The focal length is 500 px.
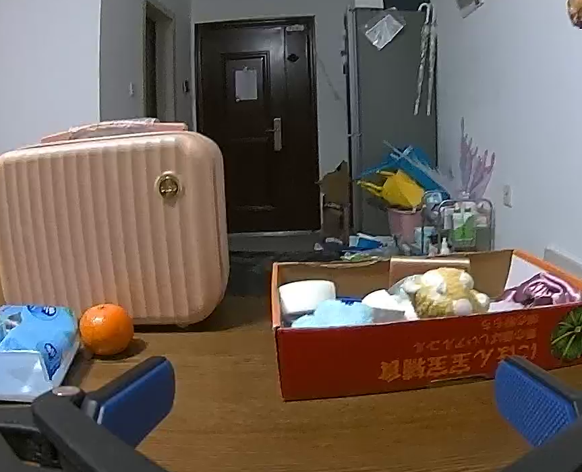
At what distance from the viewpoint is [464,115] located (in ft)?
8.10

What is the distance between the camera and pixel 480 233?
83.85 inches

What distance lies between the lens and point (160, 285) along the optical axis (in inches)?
23.35

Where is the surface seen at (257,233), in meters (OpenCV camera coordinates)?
(-0.334, -0.028, 5.098)

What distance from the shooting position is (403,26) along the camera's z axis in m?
2.97

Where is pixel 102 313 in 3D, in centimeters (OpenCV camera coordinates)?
(-21.3, 8.6, 53.7)

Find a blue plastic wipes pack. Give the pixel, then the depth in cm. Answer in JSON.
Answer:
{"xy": [22, 349], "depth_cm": 41.7}

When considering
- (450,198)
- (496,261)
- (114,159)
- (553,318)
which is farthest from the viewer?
(450,198)

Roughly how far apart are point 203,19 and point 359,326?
4.90 metres

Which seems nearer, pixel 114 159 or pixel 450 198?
pixel 114 159

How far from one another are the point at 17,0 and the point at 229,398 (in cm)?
311.2

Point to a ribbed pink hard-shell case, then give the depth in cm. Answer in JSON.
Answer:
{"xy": [109, 224], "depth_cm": 57.8}

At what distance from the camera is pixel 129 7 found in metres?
3.03

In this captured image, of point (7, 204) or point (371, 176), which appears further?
point (371, 176)

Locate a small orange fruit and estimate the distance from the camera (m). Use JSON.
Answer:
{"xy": [106, 329], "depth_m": 0.525}

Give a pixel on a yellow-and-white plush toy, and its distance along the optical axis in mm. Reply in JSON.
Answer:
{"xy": [440, 293], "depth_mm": 423}

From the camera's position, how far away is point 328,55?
4.72 meters

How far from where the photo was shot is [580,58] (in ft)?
4.05

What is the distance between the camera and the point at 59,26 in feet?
8.45

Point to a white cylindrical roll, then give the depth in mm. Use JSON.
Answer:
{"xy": [306, 295], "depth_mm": 513}

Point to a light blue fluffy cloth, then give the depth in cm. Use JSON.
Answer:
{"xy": [335, 313], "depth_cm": 46.2}

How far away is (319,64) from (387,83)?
6.134 ft

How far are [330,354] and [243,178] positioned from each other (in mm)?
4655
